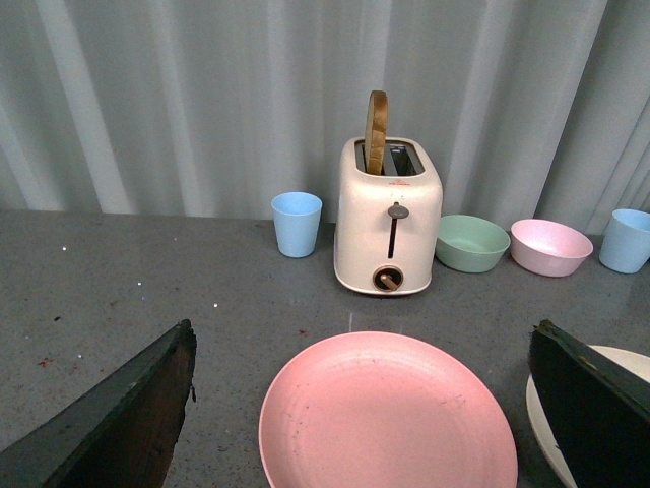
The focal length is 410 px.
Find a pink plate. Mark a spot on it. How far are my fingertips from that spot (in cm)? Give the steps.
Where the fingertips would meet: at (360, 335), depth ≈ 10.2 cm
Pink plate: at (386, 415), depth ≈ 40.9 cm
Forward = object depth − fingertip depth = 40.9 − 10.2 = 30.7 cm
Right of the fingertips ≈ 5.4 cm
Down from the fingertips ≈ 14.6 cm
Straight-line distance = √(forward² + right² + down²) = √(30.7² + 5.4² + 14.6²) = 34.4 cm
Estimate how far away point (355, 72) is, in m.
0.626
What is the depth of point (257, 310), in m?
0.540
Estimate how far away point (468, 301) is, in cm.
57.4
